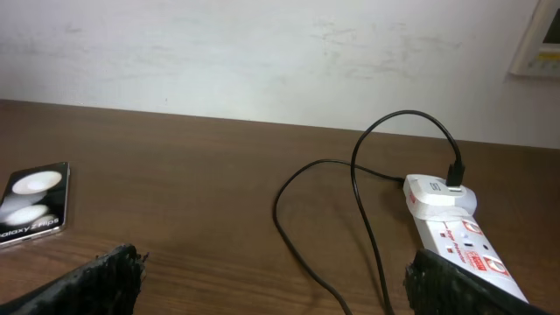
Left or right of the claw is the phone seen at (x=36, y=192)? left
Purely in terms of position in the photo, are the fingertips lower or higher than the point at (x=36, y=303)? higher
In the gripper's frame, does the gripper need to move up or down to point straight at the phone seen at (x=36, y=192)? down
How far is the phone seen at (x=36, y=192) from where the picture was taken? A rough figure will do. 38 centimetres
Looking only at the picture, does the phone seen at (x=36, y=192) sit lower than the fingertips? no
